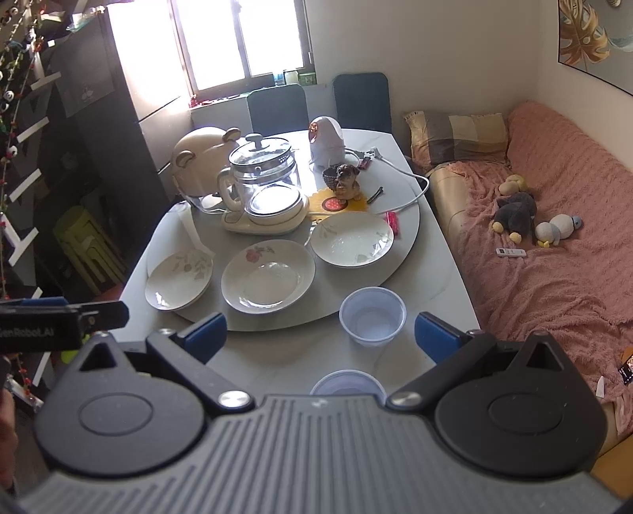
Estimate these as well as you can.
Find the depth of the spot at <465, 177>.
Approximately 149.4 centimetres
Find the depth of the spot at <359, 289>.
Approximately 56.9 centimetres
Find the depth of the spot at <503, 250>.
Approximately 105.7 centimetres
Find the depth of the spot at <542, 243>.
Approximately 105.2 centimetres
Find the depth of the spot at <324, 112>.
Approximately 176.6 centimetres
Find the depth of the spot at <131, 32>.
Approximately 104.4 centimetres
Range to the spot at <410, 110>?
Approximately 172.8 centimetres
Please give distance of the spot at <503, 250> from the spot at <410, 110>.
Approximately 114.6 centimetres
